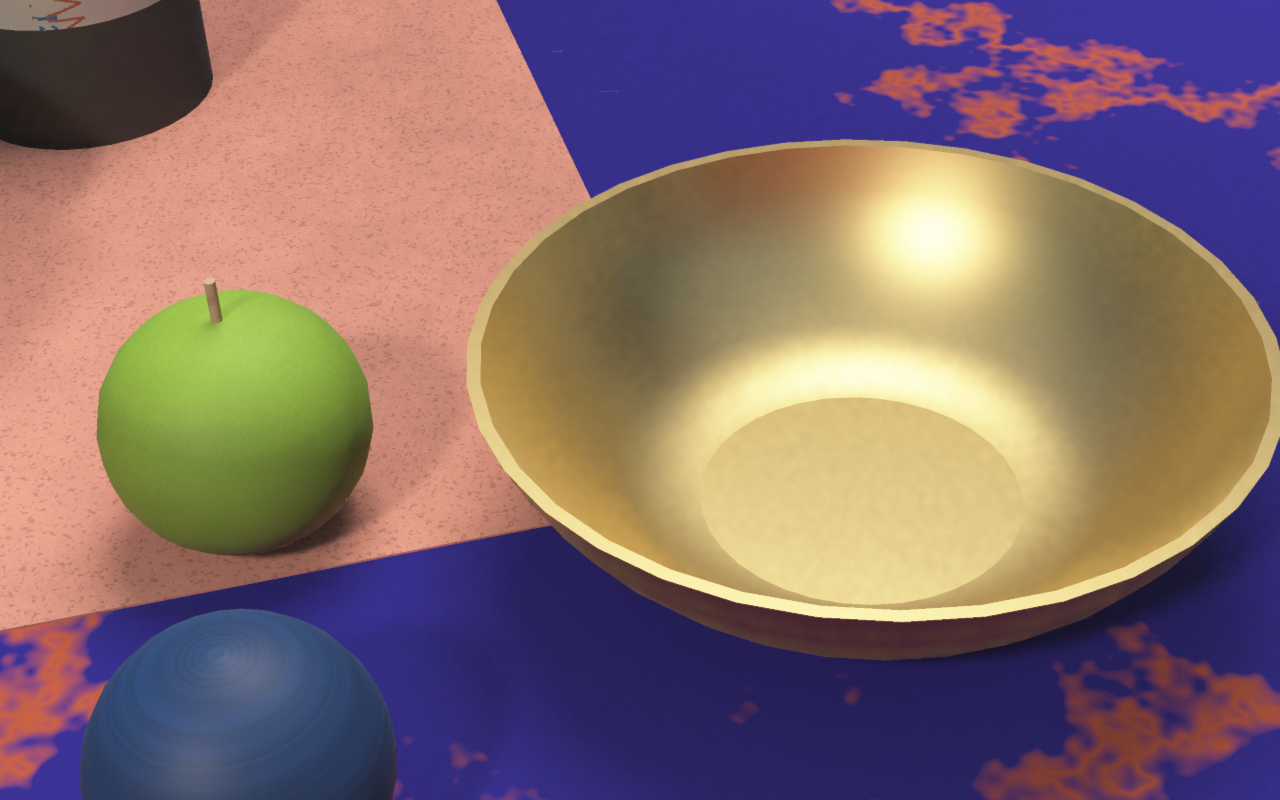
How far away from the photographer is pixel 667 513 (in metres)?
0.45

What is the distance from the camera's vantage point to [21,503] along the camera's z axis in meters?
0.46

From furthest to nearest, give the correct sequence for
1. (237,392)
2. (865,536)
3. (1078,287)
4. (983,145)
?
(983,145)
(1078,287)
(865,536)
(237,392)

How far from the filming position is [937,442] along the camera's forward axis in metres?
0.46

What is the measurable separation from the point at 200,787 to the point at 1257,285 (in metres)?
0.32

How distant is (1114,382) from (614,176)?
178 mm

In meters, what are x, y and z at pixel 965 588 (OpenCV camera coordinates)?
(0.071, 0.041, 0.424)

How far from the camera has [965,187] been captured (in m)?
0.49

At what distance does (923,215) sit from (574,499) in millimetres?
128

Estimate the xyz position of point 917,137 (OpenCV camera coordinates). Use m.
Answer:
(0.084, -0.079, 0.589)

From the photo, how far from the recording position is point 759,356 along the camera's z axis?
486 mm

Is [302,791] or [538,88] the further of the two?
[538,88]

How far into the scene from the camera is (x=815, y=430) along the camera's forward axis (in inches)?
18.48

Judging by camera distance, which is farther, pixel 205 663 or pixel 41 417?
pixel 41 417

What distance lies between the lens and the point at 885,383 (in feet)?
1.58

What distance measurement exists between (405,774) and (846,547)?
0.11 metres

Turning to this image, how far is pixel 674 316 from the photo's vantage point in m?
0.48

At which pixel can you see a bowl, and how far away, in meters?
[875,393], 0.480 meters
